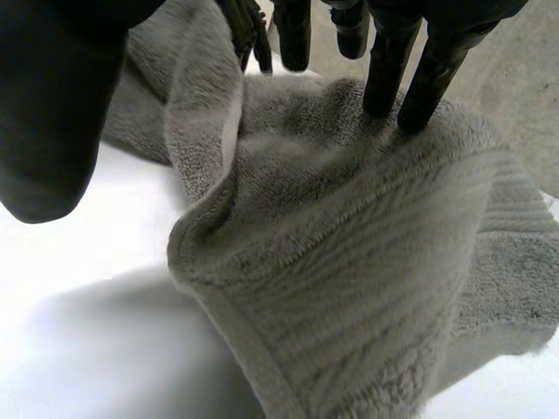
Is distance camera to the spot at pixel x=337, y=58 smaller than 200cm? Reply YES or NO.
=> YES.
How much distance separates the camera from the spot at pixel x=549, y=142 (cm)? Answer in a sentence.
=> The depth of the spot at pixel x=549, y=142 is 59.0cm.
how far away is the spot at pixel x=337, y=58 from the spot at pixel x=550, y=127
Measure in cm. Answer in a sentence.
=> distance from the spot at pixel x=550, y=127 to the spot at pixel x=337, y=58 is roughly 46.9cm
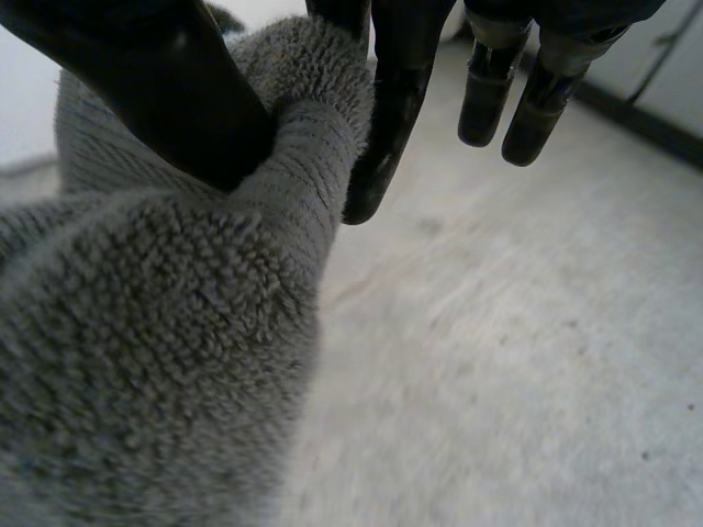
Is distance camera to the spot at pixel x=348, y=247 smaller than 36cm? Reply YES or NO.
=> NO.
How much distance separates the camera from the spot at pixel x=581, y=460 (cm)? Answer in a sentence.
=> The depth of the spot at pixel x=581, y=460 is 51.8cm.
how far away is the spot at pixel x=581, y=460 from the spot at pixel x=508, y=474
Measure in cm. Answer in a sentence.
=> distance from the spot at pixel x=508, y=474 to the spot at pixel x=581, y=460 is roughly 9.8cm
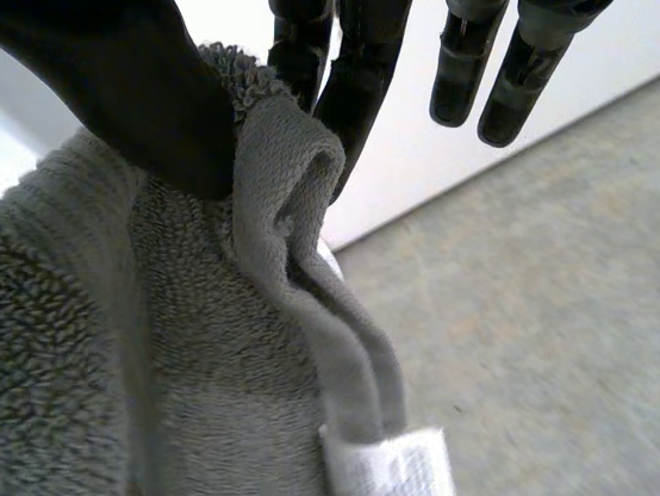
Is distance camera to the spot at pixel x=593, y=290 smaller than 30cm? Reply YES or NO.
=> NO.
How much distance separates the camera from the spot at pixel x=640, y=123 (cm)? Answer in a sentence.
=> The depth of the spot at pixel x=640, y=123 is 72.4cm.
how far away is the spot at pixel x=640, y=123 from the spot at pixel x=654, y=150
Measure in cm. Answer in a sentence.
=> distance from the spot at pixel x=654, y=150 to the spot at pixel x=640, y=123 is roughly 6.4cm
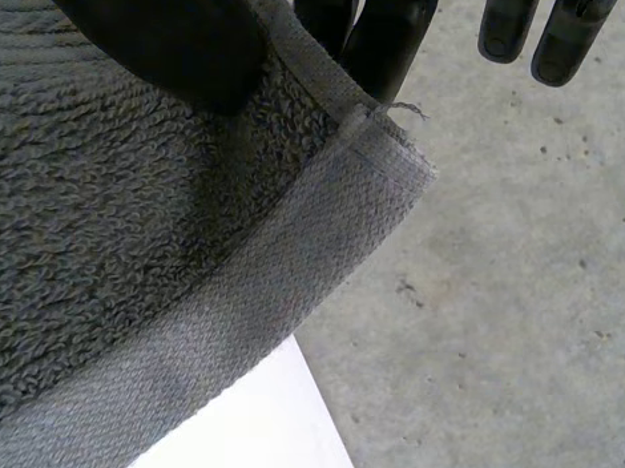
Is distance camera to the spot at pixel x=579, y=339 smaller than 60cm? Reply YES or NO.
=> YES.
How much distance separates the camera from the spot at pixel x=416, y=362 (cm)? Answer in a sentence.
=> The depth of the spot at pixel x=416, y=362 is 44.9cm.
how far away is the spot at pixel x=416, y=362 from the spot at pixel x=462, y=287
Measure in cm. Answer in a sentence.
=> distance from the spot at pixel x=462, y=287 to the spot at pixel x=416, y=362 is roughly 7.4cm
